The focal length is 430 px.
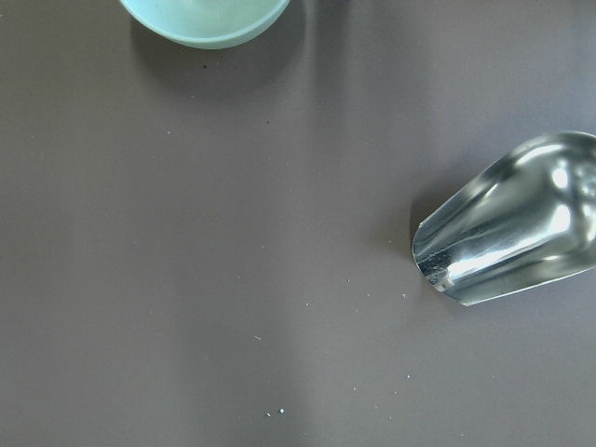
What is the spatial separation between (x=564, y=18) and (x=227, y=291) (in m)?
0.329

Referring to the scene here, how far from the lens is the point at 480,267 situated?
0.317m

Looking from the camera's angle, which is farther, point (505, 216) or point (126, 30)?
point (126, 30)

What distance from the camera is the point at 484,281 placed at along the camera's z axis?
31.8cm

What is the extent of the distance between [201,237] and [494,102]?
0.247 meters

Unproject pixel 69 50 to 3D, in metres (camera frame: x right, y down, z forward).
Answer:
(-0.182, -0.136, 0.340)

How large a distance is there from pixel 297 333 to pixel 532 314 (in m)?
0.180

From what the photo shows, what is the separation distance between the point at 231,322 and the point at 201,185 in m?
0.110

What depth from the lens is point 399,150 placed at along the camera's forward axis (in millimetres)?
330

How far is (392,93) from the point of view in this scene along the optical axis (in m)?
0.329

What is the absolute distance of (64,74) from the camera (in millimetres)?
340

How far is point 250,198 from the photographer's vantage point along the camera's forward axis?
33.6 centimetres

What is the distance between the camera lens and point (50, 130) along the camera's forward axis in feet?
1.122

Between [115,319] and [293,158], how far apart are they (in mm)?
191

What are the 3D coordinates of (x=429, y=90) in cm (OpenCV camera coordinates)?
(9.9, -10.0, 32.8)

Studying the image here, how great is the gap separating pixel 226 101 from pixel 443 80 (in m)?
0.167

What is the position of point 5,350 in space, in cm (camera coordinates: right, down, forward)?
(-23.9, 10.5, 34.8)

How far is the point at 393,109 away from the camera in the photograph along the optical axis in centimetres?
32.9

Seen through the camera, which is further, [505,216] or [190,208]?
[190,208]

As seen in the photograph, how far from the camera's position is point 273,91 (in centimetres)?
33.3
